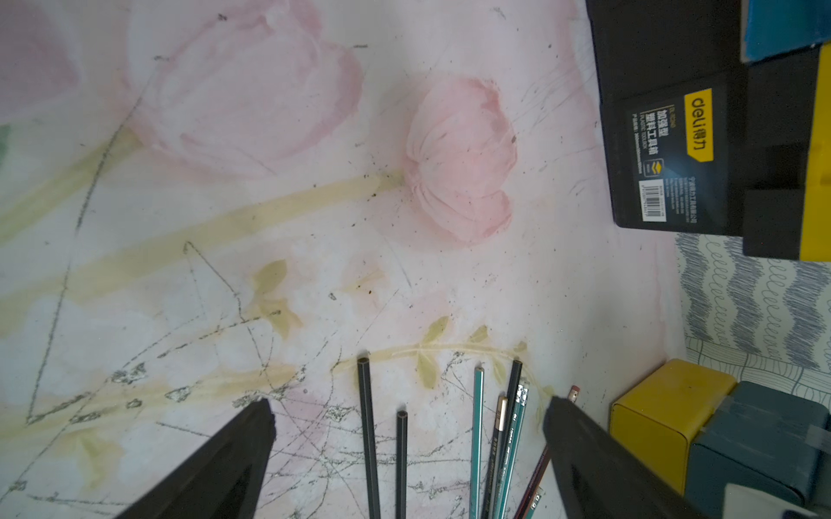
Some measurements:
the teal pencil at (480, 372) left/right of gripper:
right
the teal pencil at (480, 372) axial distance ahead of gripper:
4.1 in
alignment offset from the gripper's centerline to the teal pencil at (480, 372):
2.2 in to the right and 3.8 in down
